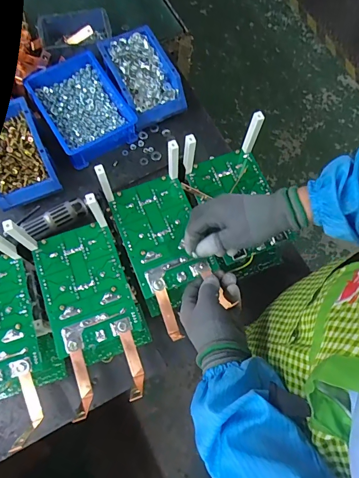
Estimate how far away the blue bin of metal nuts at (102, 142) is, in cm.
69.0
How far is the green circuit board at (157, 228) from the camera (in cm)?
46.6
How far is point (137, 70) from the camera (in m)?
0.667
